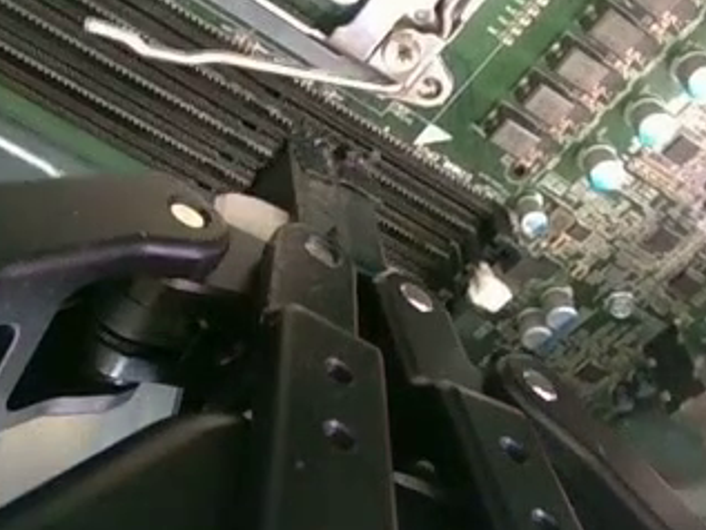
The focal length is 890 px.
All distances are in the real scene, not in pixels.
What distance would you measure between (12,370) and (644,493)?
0.074m

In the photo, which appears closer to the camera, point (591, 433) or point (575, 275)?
point (591, 433)

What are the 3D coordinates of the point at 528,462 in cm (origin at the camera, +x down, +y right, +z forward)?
(2.1, 1.8, 9.6)

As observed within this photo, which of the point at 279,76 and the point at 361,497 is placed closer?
the point at 361,497

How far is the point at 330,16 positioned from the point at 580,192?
0.254 ft

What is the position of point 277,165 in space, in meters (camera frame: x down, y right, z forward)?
(-0.017, -0.013, 0.152)

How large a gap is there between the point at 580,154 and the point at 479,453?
0.446ft

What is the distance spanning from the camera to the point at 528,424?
0.344 ft

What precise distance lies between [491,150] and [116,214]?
0.129 m

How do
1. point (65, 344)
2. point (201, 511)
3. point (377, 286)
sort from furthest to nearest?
point (377, 286) → point (65, 344) → point (201, 511)

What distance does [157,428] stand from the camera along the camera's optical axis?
83mm

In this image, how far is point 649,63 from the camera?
0.658 feet

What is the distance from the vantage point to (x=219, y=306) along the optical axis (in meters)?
0.110

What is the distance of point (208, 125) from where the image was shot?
20.3 centimetres

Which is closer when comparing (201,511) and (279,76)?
(201,511)

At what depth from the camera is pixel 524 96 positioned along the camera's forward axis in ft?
0.653

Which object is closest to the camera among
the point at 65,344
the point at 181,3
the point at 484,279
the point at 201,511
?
the point at 201,511

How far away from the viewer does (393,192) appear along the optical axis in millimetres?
219

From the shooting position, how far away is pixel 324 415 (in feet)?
0.277

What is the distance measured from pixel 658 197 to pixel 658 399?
0.063 metres

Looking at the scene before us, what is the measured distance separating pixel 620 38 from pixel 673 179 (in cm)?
4.6

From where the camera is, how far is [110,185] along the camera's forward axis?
105 millimetres

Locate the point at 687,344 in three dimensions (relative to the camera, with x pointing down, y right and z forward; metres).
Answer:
(0.021, 0.088, 0.245)
